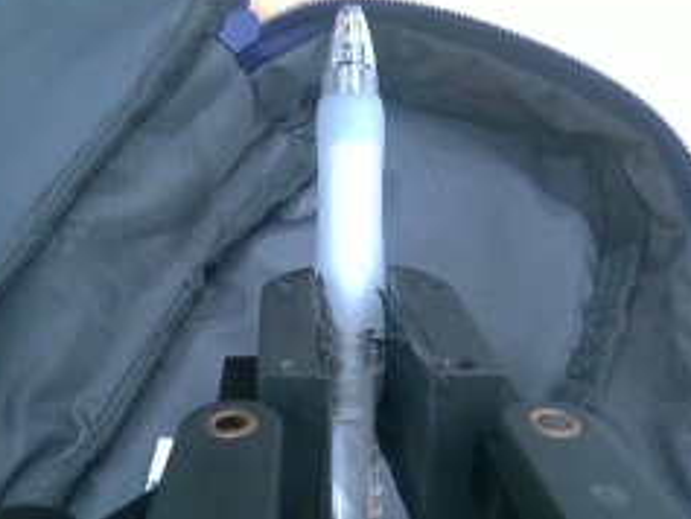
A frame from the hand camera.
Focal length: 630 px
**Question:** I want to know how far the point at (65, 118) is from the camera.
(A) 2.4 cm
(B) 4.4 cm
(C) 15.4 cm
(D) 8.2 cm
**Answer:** (C) 15.4 cm

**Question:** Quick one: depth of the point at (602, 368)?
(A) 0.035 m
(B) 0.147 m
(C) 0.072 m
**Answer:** (B) 0.147 m

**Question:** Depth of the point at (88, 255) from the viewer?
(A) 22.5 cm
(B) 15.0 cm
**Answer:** (B) 15.0 cm

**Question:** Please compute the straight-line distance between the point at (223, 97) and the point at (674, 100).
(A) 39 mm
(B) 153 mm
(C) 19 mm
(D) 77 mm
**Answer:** (B) 153 mm

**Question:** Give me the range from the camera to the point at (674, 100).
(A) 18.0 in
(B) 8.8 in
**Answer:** (B) 8.8 in

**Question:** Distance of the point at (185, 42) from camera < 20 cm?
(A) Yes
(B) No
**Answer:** (A) Yes

